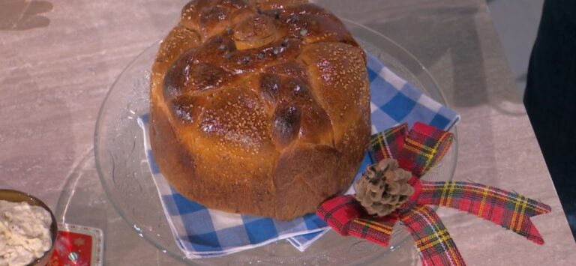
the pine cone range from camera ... 42.1 in
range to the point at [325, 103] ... 43.6 in
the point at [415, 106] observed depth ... 48.9 in
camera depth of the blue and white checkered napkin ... 45.2 in
